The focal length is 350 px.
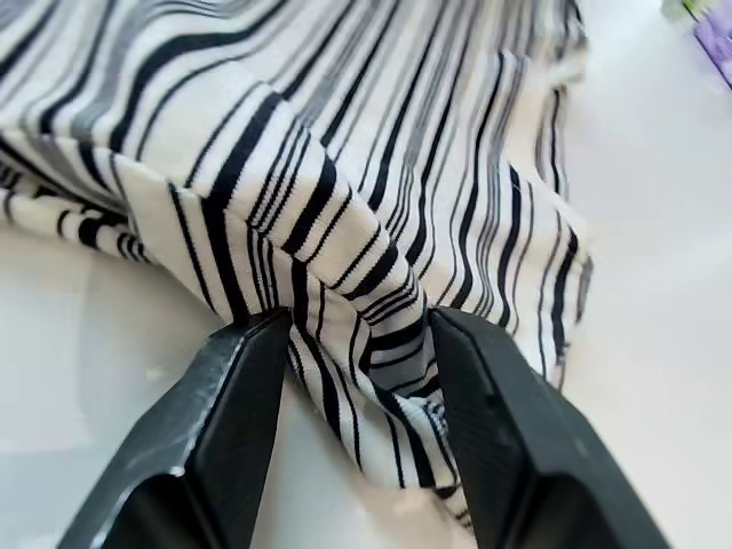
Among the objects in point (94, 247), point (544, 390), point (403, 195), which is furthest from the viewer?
point (403, 195)

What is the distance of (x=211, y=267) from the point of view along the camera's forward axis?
80 millimetres

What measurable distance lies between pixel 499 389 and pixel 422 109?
131mm

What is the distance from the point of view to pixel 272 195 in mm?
76

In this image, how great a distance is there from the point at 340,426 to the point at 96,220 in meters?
0.079

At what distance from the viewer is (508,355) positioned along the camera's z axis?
0.068 m

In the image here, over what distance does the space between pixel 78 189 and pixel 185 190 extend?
1.06 inches

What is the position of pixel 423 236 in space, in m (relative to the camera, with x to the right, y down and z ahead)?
(0.023, -0.021, 0.128)

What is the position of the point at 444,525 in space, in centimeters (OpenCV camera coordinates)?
(2.4, 6.8, 10.3)

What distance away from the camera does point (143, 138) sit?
7.1 cm

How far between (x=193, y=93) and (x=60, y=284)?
0.182 feet

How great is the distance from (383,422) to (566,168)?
0.199 m

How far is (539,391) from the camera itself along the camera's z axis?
6.0 cm

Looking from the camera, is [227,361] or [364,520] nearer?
[227,361]

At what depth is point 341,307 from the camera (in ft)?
0.311

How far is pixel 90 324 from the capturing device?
84mm

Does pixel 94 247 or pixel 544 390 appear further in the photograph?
pixel 94 247

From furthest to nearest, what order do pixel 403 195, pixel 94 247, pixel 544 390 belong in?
1. pixel 403 195
2. pixel 94 247
3. pixel 544 390

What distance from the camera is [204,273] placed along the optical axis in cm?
8.1

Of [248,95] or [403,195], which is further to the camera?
[403,195]

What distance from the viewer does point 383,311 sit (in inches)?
3.79

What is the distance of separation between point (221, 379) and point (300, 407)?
0.038 meters

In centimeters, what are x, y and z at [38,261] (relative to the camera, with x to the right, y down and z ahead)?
(-7.8, -0.8, 8.3)
